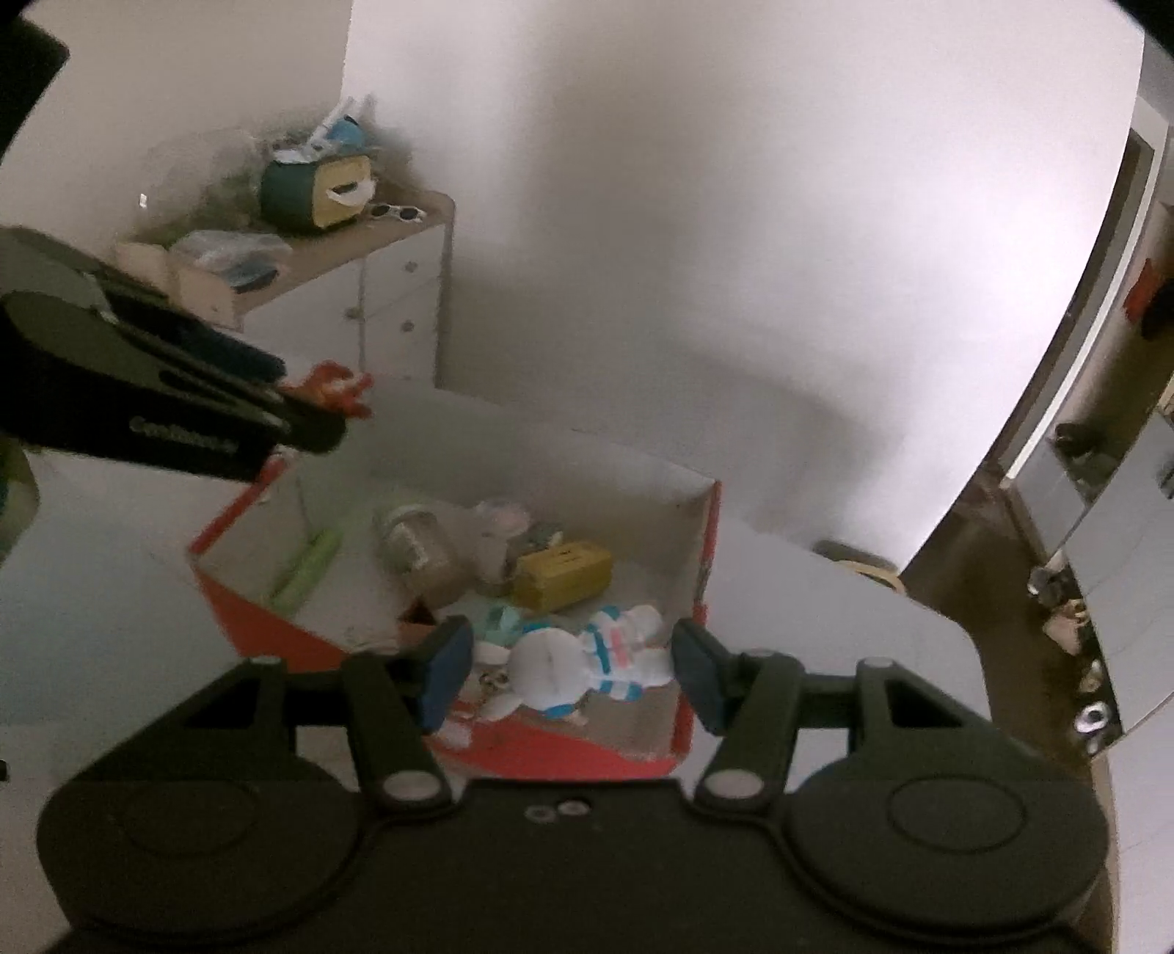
<question>If a function returns true when its first argument is farther from the camera, does `check(the green tube, the fish toy)` return true?
A. no
B. yes</question>
<answer>B.</answer>
<question>Which direction should the fish toy be pushed, toward the camera or away from the camera, so it ends up the same distance from the lens as the jar?
A. away from the camera
B. toward the camera</question>
<answer>A.</answer>
<question>Which has less clearance from the photo's bottom edge, the jar or the fish toy?
A. the jar
B. the fish toy</question>
<answer>A.</answer>
<question>Going to the yellow block at 562,577 after the green tube, would the gripper head right or left?
A. left
B. right</question>
<answer>B.</answer>
